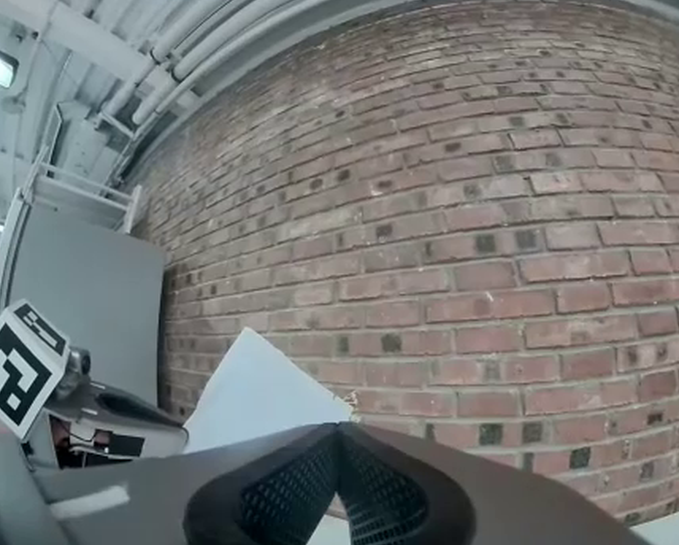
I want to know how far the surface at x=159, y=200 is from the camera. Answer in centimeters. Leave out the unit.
111.6

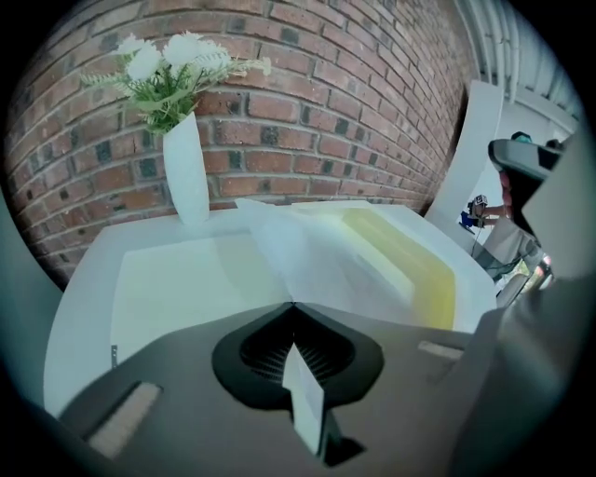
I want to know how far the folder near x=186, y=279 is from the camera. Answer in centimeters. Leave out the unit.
15.9

